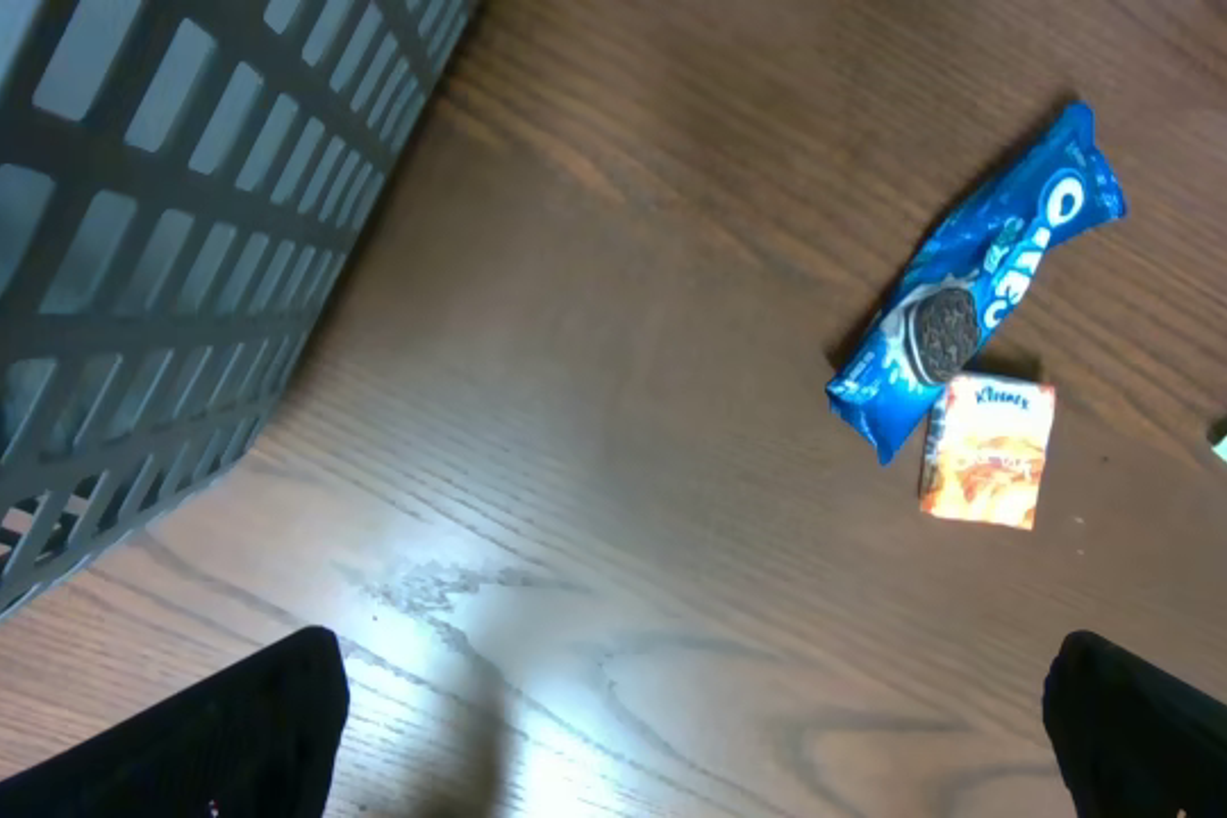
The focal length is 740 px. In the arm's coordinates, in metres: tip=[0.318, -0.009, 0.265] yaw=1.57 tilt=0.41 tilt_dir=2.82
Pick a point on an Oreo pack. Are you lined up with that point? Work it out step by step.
Oreo pack: pixel (982, 253)
Going straight down, the gripper lands at: (613, 442)
Offset right in the picture ≈ 0.173 m
Offset up in the picture ≈ 0.092 m
Picture right, in the arm's axes = (cos(yaw), sin(yaw)) = (cos(1.57), sin(1.57)) = (0.001, 1.000)
Picture up, in the arm's axes = (-sin(yaw), cos(yaw)) = (-1.000, 0.001)
Move = offset right × picture right + offset up × picture up = 0.173 × (0.001, 1.000) + 0.092 × (-1.000, 0.001) = (-0.092, 0.173) m
Target = tip + move = (0.318, -0.009) + (-0.092, 0.173) = (0.226, 0.164) m
Length of the move = √((-0.092)² + 0.173²) = 0.196 m
Lined up (within 0.02 m)? 0.196 ≥ 0.02, so no
